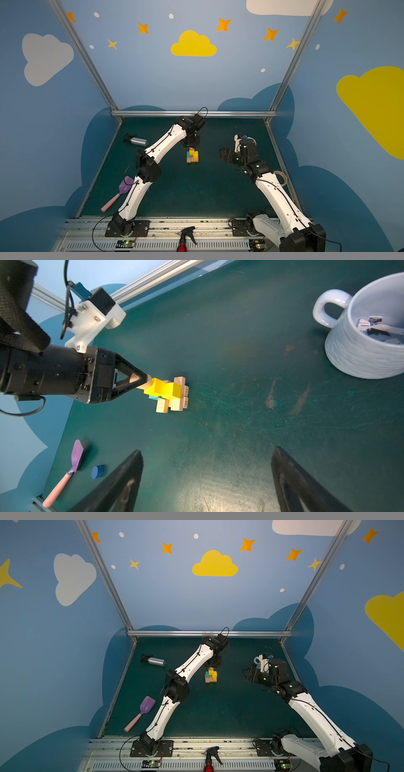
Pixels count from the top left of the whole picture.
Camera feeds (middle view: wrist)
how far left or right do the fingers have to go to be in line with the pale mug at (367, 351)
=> About 199 mm right.
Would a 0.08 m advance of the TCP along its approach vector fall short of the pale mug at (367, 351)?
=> yes
